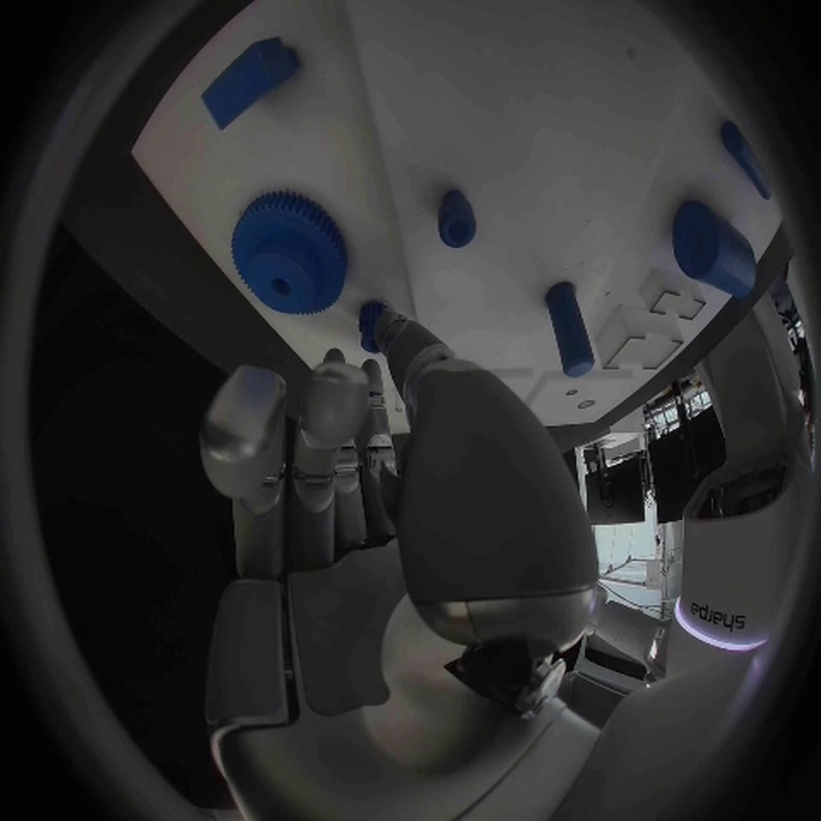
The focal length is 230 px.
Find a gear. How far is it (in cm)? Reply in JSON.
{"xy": [288, 252], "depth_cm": 8.4}
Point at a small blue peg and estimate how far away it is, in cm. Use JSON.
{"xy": [370, 318], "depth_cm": 13.2}
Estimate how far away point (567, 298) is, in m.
0.093
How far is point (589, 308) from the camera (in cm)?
10.7
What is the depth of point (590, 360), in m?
0.087
